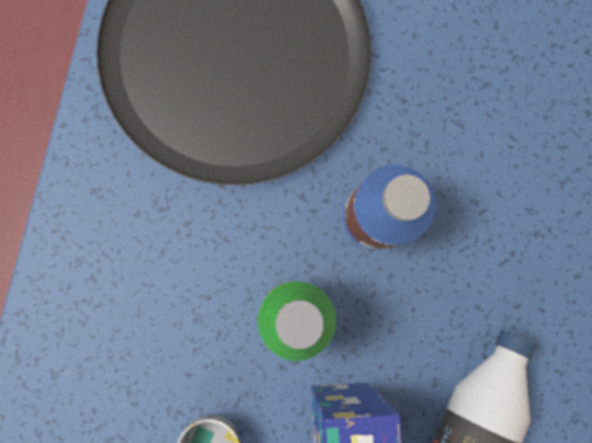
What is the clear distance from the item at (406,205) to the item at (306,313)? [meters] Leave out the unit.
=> 0.054
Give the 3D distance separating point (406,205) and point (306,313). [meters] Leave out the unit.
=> 0.098
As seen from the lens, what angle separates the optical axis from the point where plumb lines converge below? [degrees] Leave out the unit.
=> 5
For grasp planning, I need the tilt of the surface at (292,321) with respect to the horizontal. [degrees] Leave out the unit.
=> 0
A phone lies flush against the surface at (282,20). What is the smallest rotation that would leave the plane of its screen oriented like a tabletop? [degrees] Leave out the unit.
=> 0
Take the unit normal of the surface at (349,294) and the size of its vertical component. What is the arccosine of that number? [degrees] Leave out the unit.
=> 0
